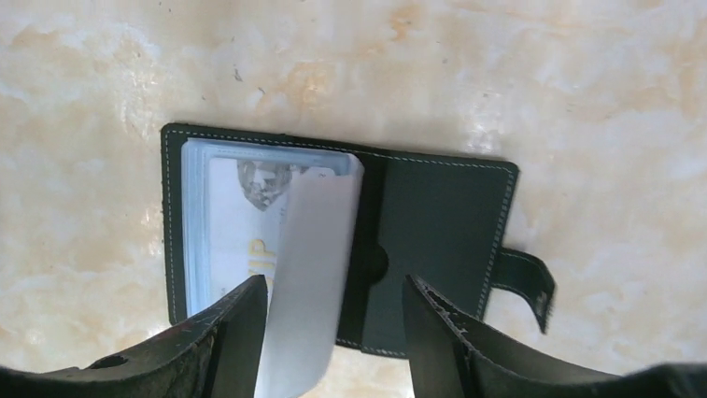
If the photo were mistakenly rotated 180 degrees and then flipped top-to-bottom, which side of centre would the white VIP card at (247,182) be on, right or left?
A: left
B: right
B
With pixel x increasing to the right, is the white VIP card at (247,182)'s x-coordinate minus the image centre's x negative or positive?
A: positive
B: negative
B
